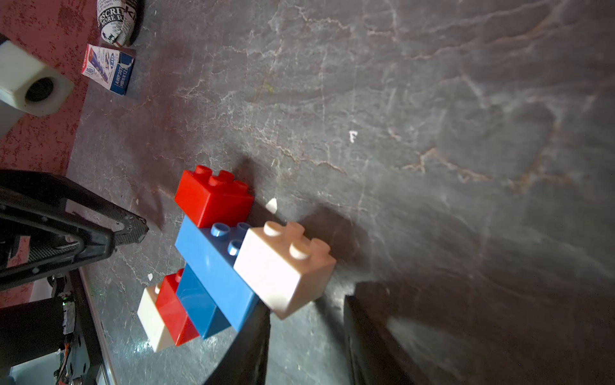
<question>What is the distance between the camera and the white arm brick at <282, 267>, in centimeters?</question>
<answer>Measured from the camera, the white arm brick at <282, 267> is 8.1 centimeters away.</answer>
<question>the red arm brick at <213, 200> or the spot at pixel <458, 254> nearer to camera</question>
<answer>Between the red arm brick at <213, 200> and the spot at pixel <458, 254>, the one more in the foreground is the spot at pixel <458, 254>.</answer>
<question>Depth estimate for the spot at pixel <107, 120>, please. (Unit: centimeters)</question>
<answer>Measured from the camera, the spot at pixel <107, 120> is 31.7 centimeters away.</answer>
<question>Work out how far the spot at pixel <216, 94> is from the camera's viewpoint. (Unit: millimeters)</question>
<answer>The spot at pixel <216, 94> appears at a camera distance of 172 millimeters.</answer>
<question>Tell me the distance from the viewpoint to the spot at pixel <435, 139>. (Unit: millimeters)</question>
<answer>The spot at pixel <435, 139> sits 86 millimeters from the camera.</answer>
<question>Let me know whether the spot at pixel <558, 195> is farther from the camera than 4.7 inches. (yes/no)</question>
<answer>No.</answer>
